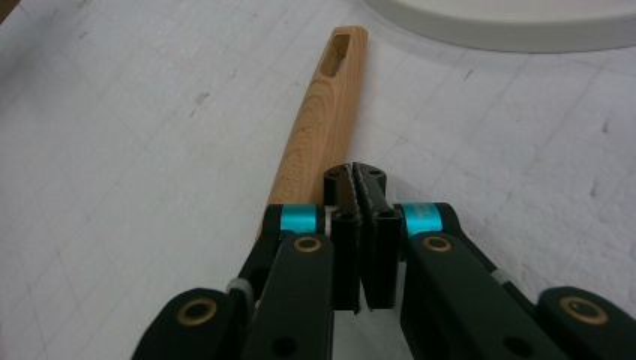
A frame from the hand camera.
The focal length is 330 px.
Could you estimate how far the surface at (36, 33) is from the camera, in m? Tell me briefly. 0.324 meters, roughly.
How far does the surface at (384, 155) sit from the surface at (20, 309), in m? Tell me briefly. Roughly 0.201 meters in a straight line.
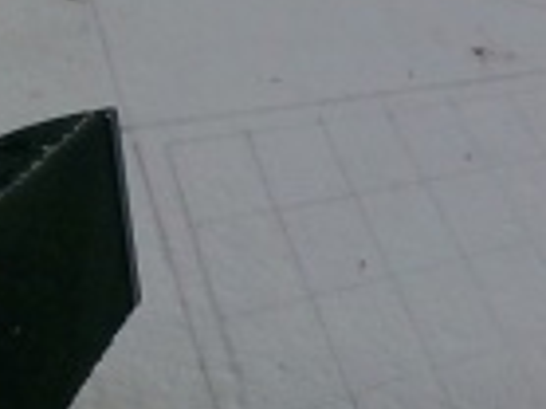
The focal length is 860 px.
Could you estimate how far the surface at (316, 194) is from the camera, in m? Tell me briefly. 0.211 meters, roughly.
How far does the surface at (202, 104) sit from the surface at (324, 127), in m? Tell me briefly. Roughly 0.031 meters in a straight line.
